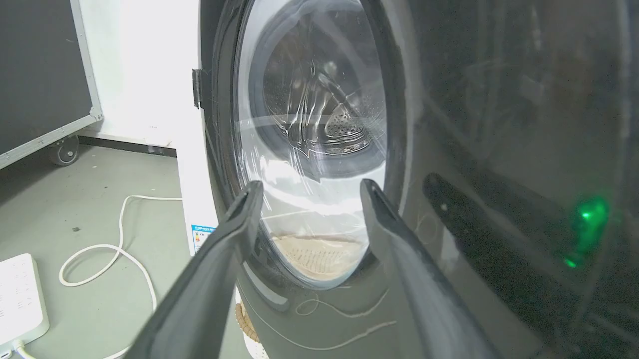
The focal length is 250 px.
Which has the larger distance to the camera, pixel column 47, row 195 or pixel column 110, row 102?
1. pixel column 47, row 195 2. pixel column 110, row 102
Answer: 2.
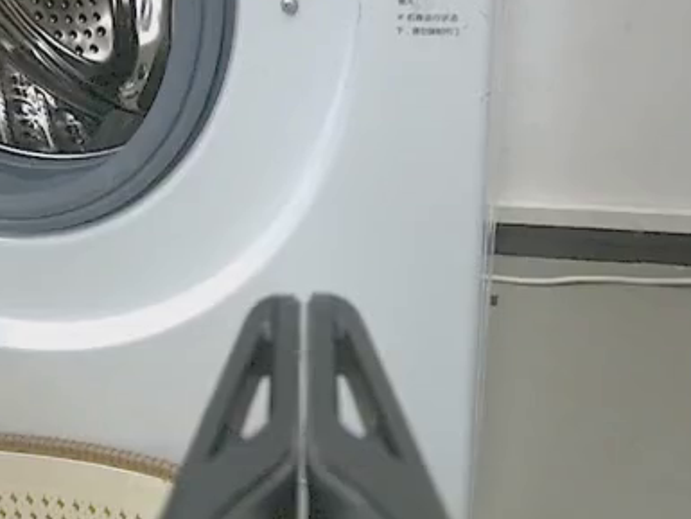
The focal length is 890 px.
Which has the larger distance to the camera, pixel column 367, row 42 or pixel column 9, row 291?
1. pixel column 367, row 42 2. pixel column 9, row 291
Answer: 2.
